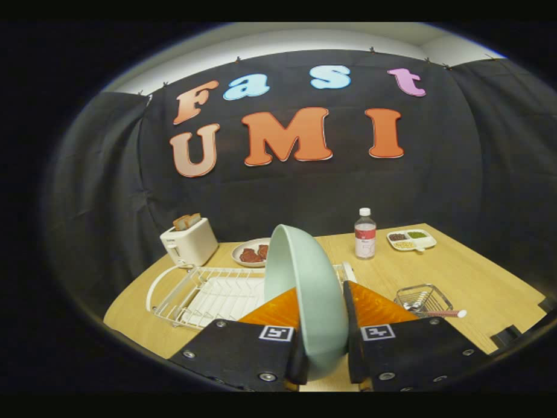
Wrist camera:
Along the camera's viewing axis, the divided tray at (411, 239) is 55 centimeters out.
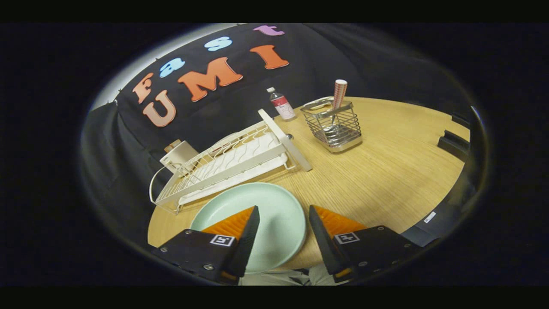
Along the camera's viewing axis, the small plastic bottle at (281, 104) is 54 centimeters out.
